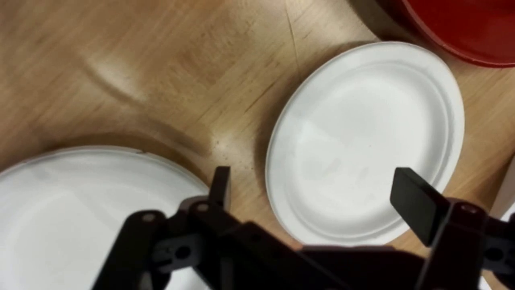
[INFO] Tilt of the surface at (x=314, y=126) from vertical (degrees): 87°
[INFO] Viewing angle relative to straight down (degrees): 25°
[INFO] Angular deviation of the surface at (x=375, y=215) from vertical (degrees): 57°
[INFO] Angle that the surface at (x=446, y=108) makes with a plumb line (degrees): 58°
